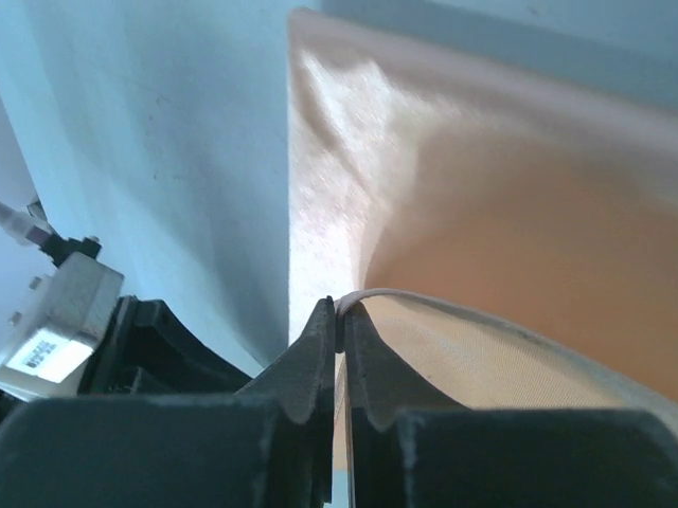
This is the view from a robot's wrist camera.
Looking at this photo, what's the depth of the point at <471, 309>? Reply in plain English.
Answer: The point at <471, 309> has a depth from the camera of 14.0 centimeters.
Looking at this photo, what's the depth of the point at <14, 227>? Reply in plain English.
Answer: The point at <14, 227> has a depth from the camera of 20.3 centimeters.
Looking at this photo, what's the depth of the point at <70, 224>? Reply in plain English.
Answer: The point at <70, 224> has a depth from the camera of 54.8 centimeters.
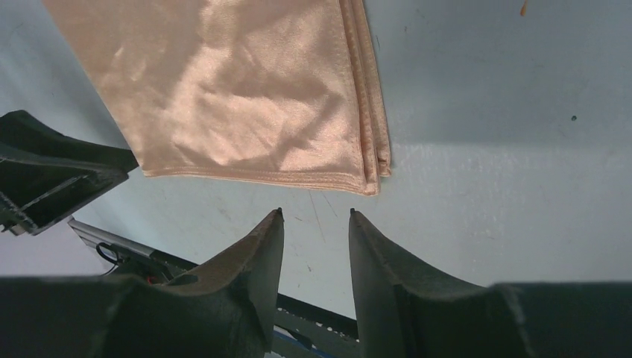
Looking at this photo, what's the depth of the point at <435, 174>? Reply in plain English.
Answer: The point at <435, 174> has a depth from the camera of 16.1 centimeters.
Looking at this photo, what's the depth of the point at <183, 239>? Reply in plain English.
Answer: The point at <183, 239> has a depth from the camera of 40.0 centimeters.
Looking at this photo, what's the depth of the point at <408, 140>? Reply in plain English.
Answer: The point at <408, 140> has a depth from the camera of 15.8 centimeters.
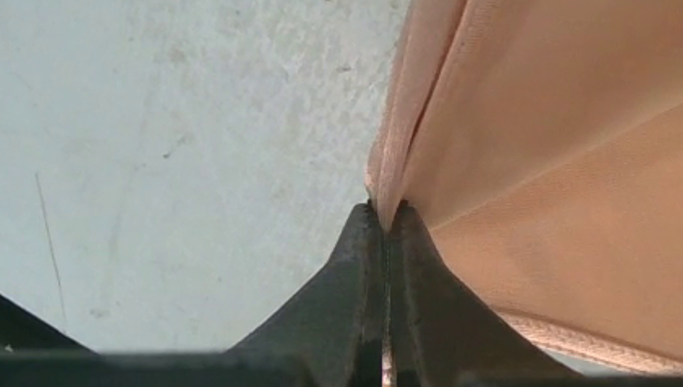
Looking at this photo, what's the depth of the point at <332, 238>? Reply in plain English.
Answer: The point at <332, 238> has a depth from the camera of 22.4 centimeters.
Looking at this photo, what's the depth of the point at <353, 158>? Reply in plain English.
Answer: The point at <353, 158> has a depth from the camera of 20.7 centimeters.
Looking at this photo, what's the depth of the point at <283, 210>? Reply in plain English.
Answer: The point at <283, 210> has a depth from the camera of 22.6 centimeters.
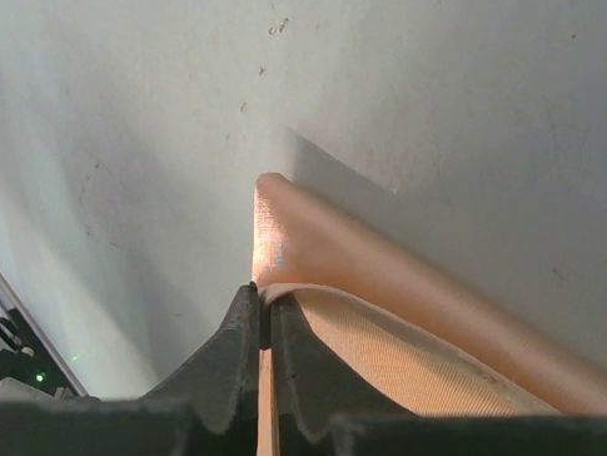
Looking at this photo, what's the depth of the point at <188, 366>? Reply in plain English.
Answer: The point at <188, 366> has a depth from the camera of 8.8 centimeters.
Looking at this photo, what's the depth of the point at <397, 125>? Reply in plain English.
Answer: The point at <397, 125> has a depth from the camera of 12.6 centimeters.
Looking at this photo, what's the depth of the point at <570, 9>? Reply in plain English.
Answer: The point at <570, 9> has a depth from the camera of 9.3 centimeters.
